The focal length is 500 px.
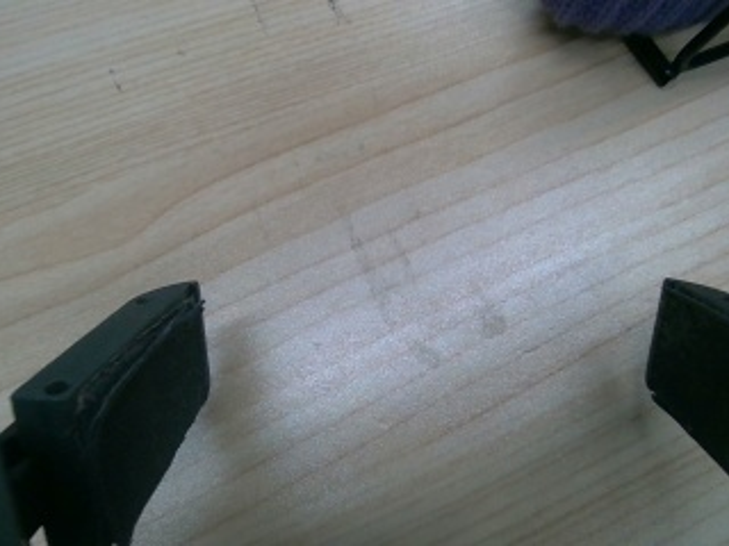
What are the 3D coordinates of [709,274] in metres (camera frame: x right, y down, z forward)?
(0.080, 0.000, 0.113)

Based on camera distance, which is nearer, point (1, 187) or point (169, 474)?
point (169, 474)

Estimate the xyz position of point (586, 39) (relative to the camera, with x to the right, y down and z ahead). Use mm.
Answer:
(62, -65, 135)

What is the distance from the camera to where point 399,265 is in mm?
117

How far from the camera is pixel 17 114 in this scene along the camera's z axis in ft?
0.44

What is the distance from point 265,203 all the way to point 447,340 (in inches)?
2.19

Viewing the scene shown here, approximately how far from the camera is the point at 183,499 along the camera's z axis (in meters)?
0.10

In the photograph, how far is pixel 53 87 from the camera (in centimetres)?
13.7

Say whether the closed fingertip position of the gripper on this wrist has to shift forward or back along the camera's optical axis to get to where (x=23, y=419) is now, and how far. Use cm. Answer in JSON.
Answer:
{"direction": "back", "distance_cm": 5.6}

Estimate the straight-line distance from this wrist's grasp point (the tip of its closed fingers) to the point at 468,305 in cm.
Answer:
1.2

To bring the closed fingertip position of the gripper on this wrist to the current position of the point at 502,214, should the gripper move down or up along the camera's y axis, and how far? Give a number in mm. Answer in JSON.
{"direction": "up", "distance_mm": 22}

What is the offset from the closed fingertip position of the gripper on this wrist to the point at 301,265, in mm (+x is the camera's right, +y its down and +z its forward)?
(-27, -9, 5)

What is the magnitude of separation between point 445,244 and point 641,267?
46mm

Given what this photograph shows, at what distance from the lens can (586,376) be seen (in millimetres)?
107

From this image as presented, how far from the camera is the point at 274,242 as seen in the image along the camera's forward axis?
0.394ft

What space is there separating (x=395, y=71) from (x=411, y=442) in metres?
0.10

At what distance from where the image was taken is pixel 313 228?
0.12 m

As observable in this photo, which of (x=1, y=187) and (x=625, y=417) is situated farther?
(x=1, y=187)

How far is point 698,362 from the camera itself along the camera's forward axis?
0.253 ft

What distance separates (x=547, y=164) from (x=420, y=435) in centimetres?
7.3

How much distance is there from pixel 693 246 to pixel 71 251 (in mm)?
150

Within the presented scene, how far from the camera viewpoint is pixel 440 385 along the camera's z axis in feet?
0.35

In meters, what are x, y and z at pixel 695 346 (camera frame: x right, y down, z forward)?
(0.053, 0.012, 0.077)

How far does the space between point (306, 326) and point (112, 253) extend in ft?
0.17

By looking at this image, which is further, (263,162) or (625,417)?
(263,162)
